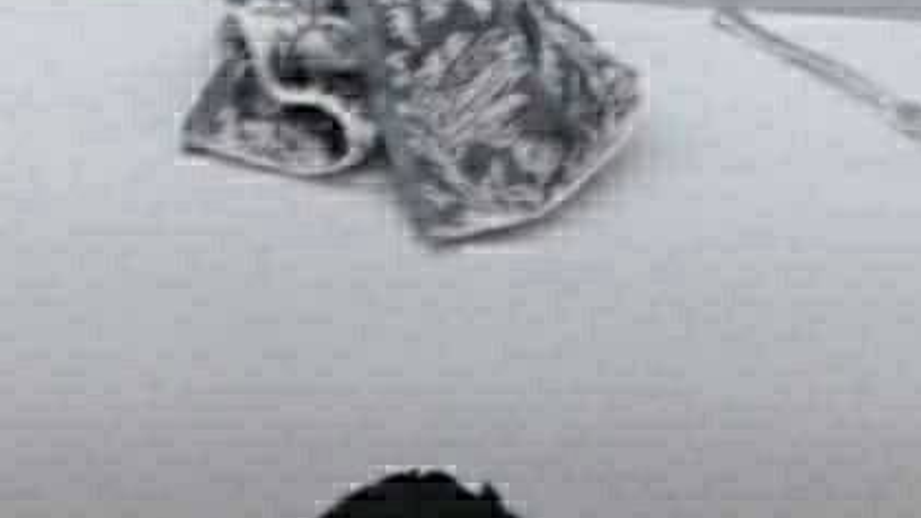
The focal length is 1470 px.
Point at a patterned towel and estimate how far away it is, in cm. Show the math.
Location: (494, 104)
Endpoints: (220, 32), (623, 136)
Apparent size = √((623 - 220)² + (136 - 32)²) = 416 px
Actual size ≈ 22.0 cm
Distance = focal length × actual size / apparent size = 1470 × 22.0 / 416 = 77.7 cm
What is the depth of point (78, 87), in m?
0.767
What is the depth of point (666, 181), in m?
0.778
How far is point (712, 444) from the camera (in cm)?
67.0
